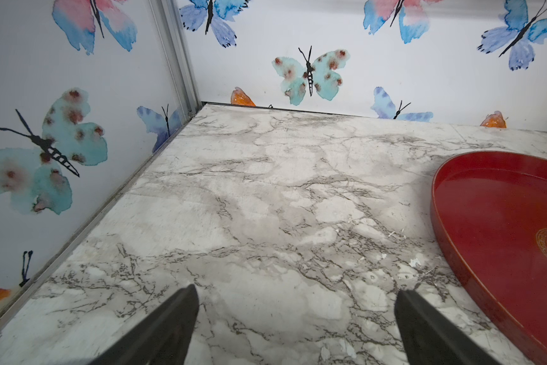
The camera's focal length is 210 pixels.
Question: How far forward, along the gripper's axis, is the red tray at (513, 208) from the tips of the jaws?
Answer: 16.2 cm.

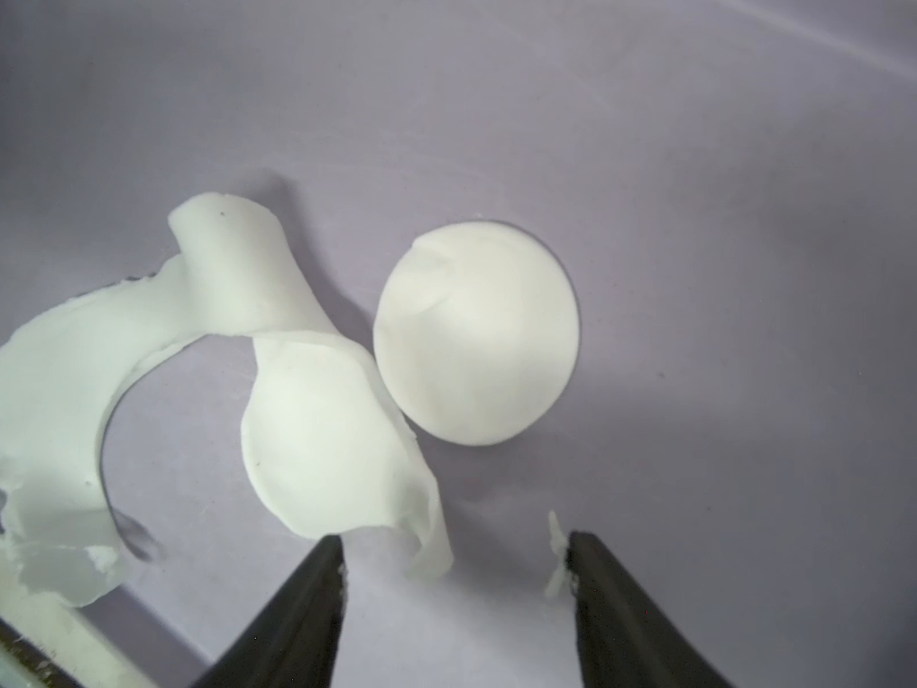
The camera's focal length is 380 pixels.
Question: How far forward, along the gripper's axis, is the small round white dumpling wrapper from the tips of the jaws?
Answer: 5.0 cm.

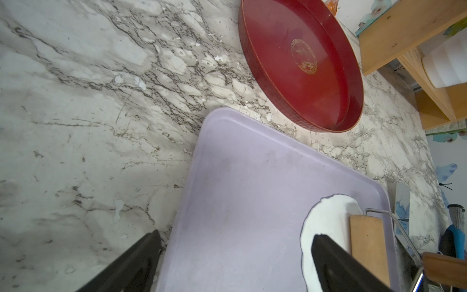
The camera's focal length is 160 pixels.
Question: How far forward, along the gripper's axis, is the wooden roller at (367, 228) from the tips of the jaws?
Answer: 10.1 cm.

